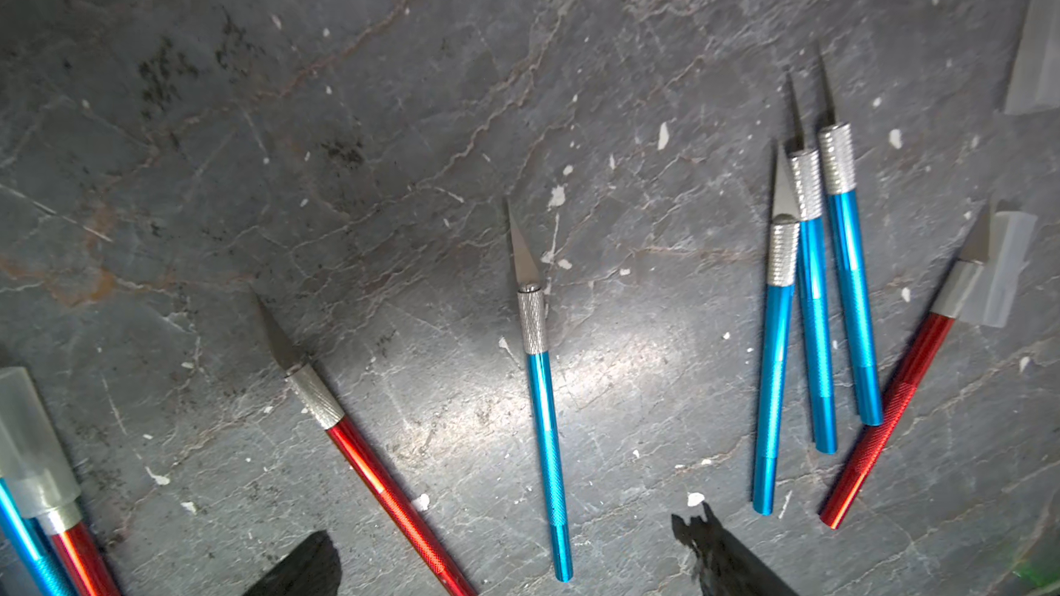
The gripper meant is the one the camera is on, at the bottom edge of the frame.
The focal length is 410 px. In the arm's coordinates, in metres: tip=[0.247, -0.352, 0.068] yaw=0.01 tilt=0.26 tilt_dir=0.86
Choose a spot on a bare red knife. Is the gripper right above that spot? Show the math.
Bare red knife: at (379, 459)
Going straight down, the gripper lands at: (493, 438)
Error right in the image ≈ -0.040 m
Error up in the image ≈ -0.005 m
Image right, in the arm's axes = (cos(yaw), sin(yaw)) = (cos(0.01), sin(0.01)) = (1.000, 0.010)
Image up, in the arm's axes = (-sin(yaw), cos(yaw)) = (-0.010, 1.000)
Move = error right × image right + error up × image up = -0.040 × (1.000, 0.010) + (-0.005) × (-0.010, 1.000) = (-0.040, -0.005) m
Goal = tip + move = (0.247, -0.352) + (-0.040, -0.005) = (0.207, -0.357) m
Distance to move = √((-0.040)² + (-0.005)²) = 0.040 m
Lined up (within 0.02 m)? 0.040 ≥ 0.02, so no
